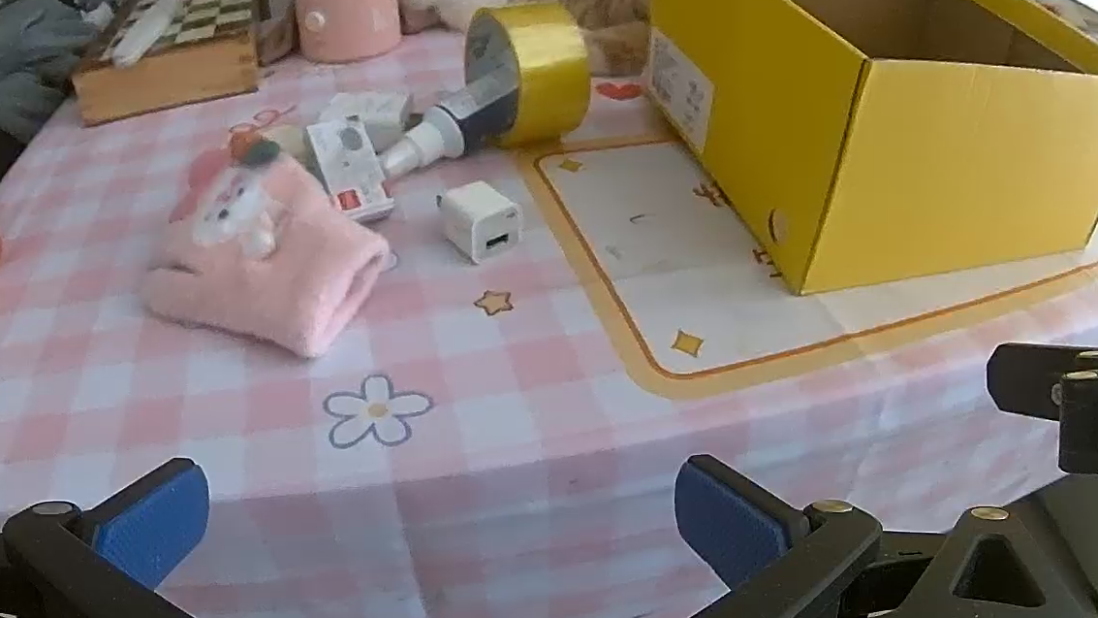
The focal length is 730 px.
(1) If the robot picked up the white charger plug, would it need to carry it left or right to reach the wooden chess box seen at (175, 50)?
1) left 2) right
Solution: 1
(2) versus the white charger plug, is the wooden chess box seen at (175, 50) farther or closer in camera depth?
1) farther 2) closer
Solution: 1
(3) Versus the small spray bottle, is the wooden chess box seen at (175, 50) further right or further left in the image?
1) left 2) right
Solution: 1
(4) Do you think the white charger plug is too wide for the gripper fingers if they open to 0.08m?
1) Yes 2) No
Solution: 2
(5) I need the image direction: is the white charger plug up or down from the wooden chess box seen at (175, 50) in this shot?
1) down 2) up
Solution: 1
